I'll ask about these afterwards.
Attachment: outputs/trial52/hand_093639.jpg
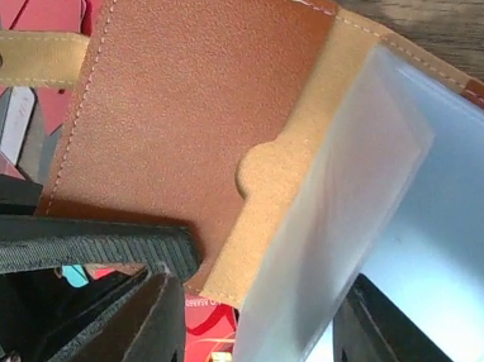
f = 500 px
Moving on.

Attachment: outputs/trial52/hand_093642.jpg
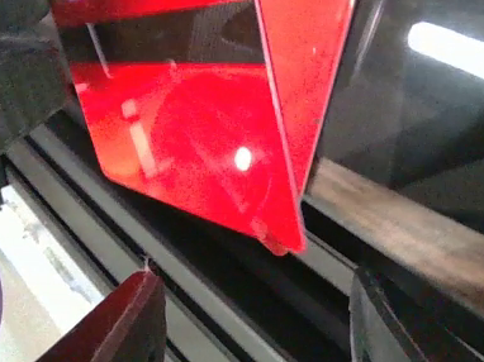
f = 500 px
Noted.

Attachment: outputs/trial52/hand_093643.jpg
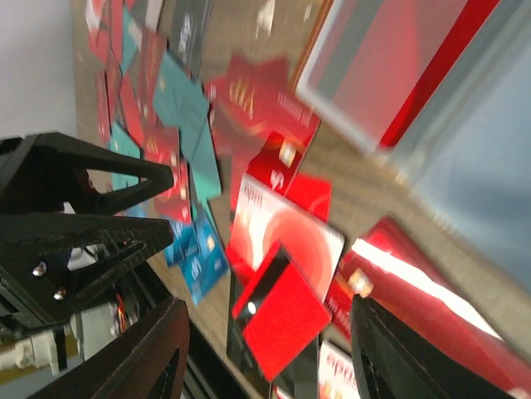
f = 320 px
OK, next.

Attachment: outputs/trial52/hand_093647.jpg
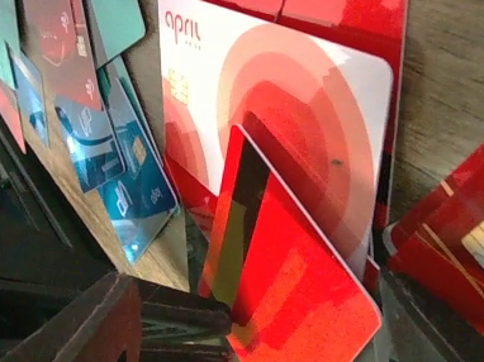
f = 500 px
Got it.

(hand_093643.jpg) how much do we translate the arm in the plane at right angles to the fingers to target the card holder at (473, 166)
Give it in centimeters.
6.9cm to the right, 3.5cm up
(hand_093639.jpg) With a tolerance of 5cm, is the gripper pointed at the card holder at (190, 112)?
Yes
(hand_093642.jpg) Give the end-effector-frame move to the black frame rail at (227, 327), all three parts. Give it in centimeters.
0.7cm to the left, 2.7cm down, 1.9cm forward
